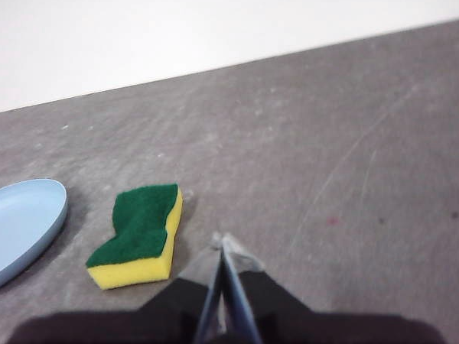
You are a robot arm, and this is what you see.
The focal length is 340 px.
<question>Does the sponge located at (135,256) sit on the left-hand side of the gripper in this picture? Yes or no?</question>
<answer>yes</answer>
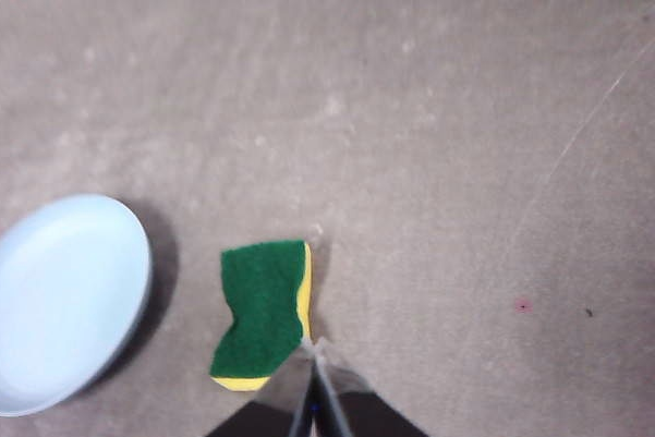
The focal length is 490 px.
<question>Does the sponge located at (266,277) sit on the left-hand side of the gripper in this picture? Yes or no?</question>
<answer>yes</answer>
